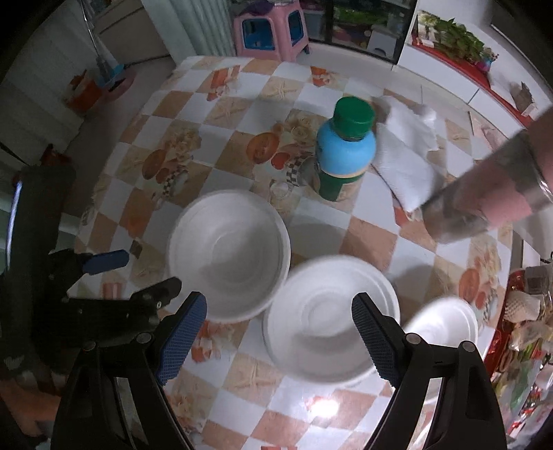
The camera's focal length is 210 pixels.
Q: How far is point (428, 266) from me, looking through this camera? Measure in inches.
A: Roughly 8.4in from the viewpoint.
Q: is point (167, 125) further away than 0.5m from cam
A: No
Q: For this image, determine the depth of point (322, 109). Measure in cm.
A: Depth: 26.5cm.
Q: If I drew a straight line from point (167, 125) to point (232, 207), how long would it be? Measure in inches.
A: Somewhere around 8.5in.
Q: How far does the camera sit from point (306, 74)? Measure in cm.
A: Point (306, 74) sits about 28.0cm away.
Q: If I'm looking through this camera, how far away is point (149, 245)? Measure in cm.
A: It's roughly 25.2cm from the lens.
